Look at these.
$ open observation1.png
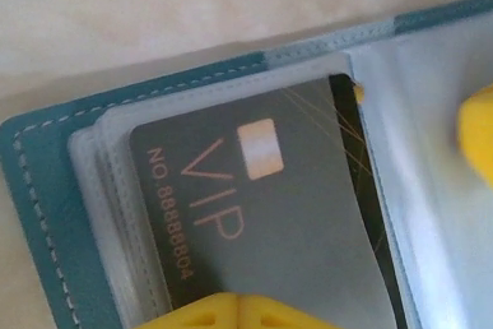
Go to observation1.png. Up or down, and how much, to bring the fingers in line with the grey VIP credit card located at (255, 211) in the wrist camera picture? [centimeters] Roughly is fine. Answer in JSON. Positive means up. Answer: {"up_cm": 1}
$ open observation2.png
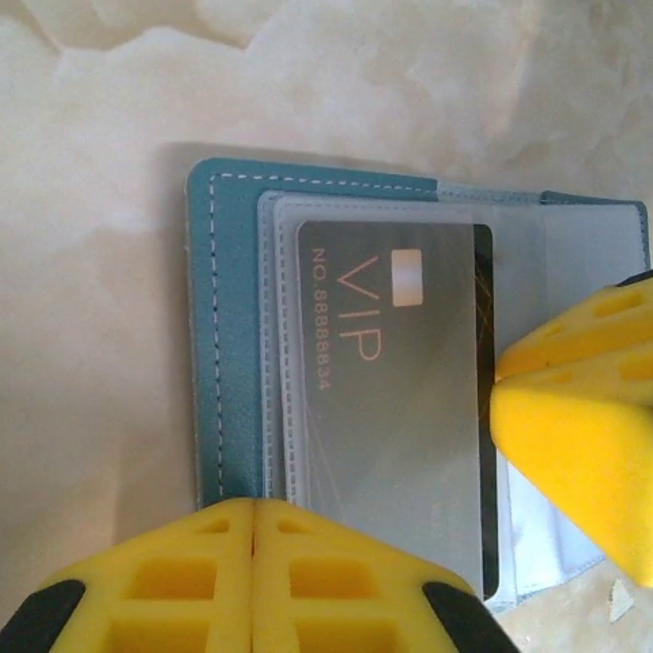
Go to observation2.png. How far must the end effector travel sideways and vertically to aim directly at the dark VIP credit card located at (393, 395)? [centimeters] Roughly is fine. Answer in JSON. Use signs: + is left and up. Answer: {"left_cm": -3, "up_cm": 2}
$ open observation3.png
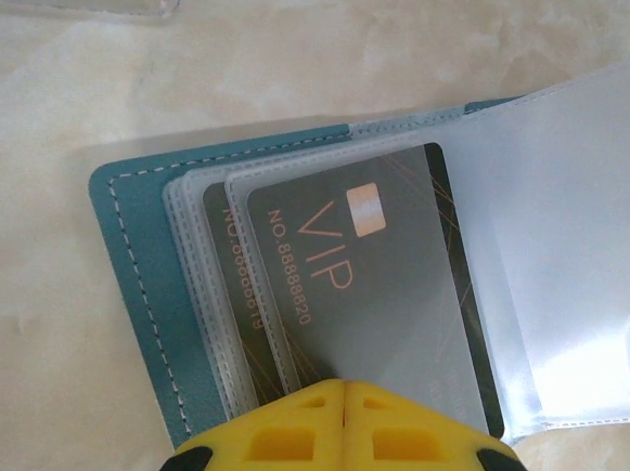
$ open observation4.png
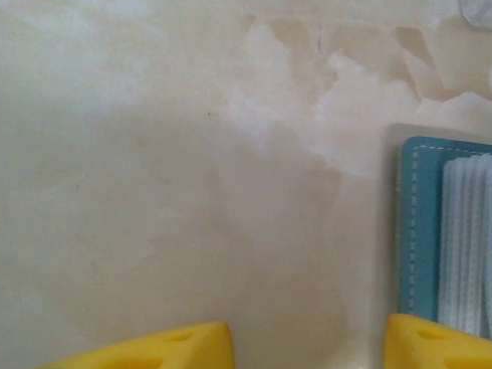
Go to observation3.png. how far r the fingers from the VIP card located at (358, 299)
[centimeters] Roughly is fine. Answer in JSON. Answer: {"estimate_cm": 2}
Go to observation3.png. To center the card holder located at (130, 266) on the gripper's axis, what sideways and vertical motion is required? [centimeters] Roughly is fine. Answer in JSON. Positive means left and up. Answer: {"left_cm": 4, "up_cm": 3}
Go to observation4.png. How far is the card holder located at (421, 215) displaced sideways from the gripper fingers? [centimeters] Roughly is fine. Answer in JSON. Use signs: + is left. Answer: {"left_cm": -3}
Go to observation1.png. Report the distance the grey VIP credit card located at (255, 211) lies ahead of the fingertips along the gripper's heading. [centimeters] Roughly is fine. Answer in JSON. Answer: {"estimate_cm": 2}
